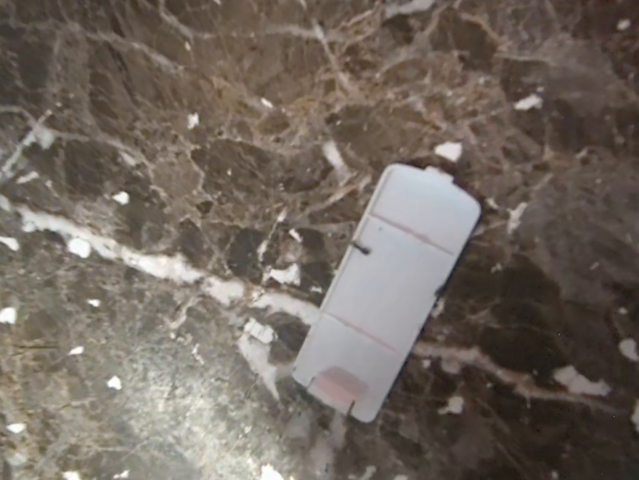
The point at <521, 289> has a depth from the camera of 12.6 centimeters.
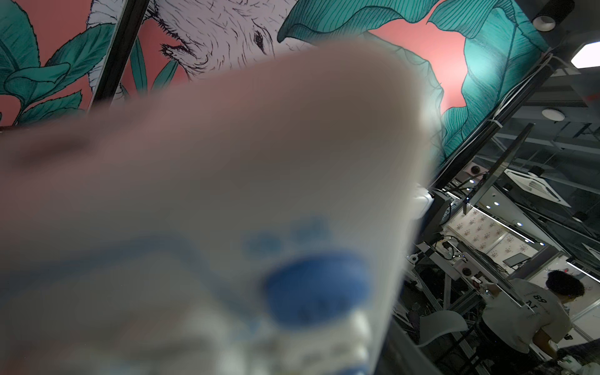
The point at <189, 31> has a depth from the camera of 60.8 centimeters.
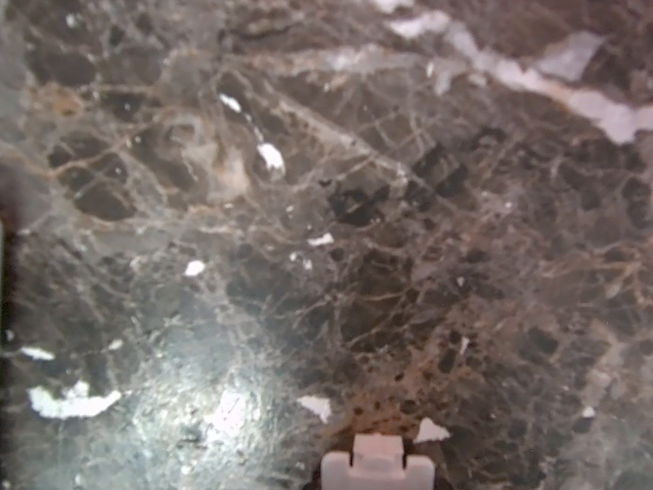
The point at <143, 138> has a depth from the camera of 9.0 centimeters.
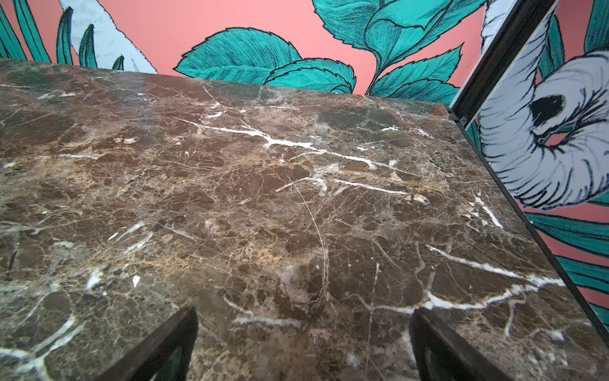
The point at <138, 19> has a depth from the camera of 35.2 centimeters.
